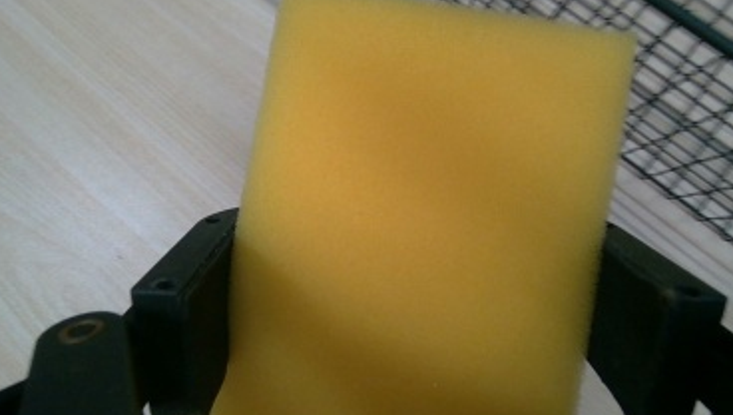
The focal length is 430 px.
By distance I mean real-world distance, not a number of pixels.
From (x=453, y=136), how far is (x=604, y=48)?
0.03m

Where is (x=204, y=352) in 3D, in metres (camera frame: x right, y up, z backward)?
(-0.027, -0.024, -0.072)

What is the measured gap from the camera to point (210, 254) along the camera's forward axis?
7.7cm

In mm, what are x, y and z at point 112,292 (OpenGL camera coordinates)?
(-105, -35, -176)

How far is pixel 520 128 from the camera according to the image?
7.6 cm

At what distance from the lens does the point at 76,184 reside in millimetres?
182

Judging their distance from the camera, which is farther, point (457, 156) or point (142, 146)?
point (142, 146)

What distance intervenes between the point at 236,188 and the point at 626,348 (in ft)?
0.48

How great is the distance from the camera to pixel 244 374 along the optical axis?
0.08 m

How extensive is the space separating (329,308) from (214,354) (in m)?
0.02

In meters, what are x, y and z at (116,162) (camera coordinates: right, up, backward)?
(-0.108, 0.019, -0.183)

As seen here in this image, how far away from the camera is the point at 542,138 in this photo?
0.08 metres

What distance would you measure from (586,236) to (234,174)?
0.14 m

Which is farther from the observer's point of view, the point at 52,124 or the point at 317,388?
the point at 52,124

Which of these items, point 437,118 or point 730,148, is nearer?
point 437,118

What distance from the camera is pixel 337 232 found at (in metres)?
0.08

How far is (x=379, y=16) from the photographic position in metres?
0.08

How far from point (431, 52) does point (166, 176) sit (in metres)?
0.14

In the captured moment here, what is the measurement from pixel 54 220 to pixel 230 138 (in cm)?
8.3

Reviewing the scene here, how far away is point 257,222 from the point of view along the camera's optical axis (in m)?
0.08

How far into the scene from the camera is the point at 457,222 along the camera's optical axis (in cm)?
7.7
